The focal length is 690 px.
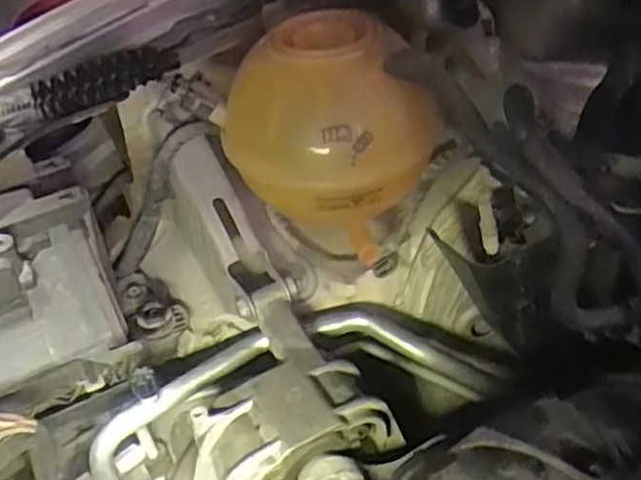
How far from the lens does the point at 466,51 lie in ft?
1.614

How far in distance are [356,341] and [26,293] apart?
0.252 meters

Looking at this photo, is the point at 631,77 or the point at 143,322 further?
the point at 143,322

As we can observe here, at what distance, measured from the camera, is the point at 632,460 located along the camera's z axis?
0.346 meters

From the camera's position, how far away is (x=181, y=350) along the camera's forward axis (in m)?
0.579

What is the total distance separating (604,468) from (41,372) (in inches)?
15.13

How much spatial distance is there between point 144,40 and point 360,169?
0.257 metres

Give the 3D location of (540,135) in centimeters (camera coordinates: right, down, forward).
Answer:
(11.9, -5.6, 37.2)

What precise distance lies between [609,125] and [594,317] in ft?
0.419

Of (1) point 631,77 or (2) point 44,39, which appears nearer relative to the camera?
(1) point 631,77

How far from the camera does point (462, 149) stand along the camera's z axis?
51.8 cm

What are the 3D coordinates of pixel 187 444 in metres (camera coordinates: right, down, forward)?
(-0.117, 0.181, 0.612)

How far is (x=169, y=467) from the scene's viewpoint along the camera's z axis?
0.605 meters

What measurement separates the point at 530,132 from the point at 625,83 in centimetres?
8.2

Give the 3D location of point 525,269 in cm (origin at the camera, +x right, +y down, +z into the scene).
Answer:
(14.4, 2.1, 48.6)

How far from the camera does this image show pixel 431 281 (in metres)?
0.584

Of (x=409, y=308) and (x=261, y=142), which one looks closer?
(x=261, y=142)

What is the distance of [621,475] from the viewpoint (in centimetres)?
33.3

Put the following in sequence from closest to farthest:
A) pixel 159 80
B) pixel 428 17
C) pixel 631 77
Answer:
pixel 631 77, pixel 428 17, pixel 159 80

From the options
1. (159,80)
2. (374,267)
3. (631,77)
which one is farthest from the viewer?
(374,267)

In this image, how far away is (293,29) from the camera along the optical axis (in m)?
0.507

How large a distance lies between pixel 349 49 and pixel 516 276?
193 millimetres

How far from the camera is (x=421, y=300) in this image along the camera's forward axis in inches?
23.26
